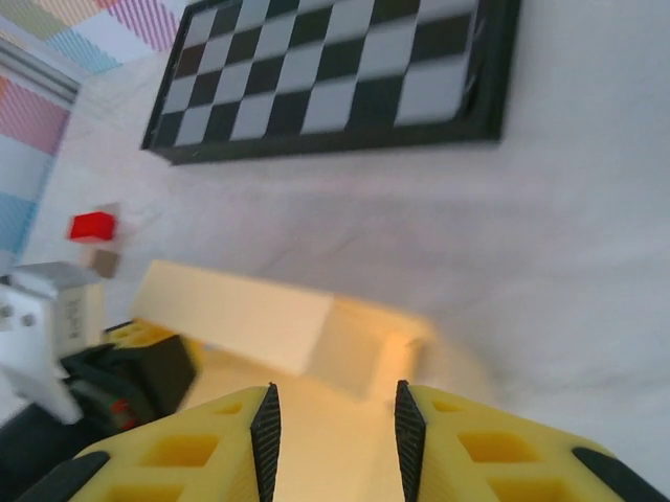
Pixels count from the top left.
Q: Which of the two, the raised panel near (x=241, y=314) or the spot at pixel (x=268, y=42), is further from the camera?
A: The spot at pixel (x=268, y=42)
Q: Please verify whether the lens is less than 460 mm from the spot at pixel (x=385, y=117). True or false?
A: True
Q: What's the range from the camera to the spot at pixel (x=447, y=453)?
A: 61 mm
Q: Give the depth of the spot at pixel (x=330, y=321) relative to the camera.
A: 190 mm
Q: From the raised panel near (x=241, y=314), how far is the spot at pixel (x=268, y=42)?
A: 273 mm
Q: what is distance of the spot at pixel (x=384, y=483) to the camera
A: 251 mm
